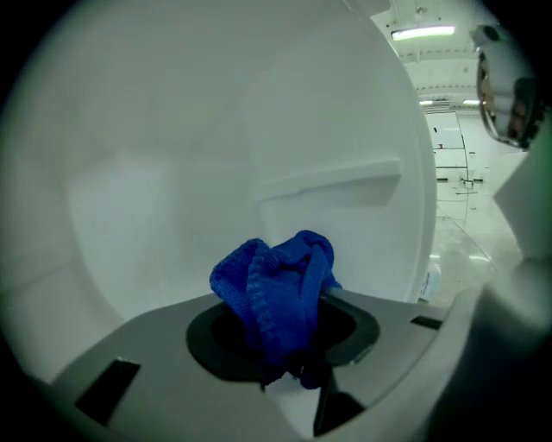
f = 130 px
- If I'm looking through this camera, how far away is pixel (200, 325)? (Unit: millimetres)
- Its depth is about 49 millimetres.
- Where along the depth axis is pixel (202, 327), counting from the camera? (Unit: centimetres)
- 4.8 centimetres or so.
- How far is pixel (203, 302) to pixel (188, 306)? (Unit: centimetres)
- That's roughly 0.9 centimetres.
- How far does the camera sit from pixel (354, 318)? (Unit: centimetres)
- Roughly 5.1 centimetres from the viewpoint.
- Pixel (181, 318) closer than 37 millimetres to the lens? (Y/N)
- N
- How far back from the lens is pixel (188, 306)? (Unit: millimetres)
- Its depth is about 58 millimetres.
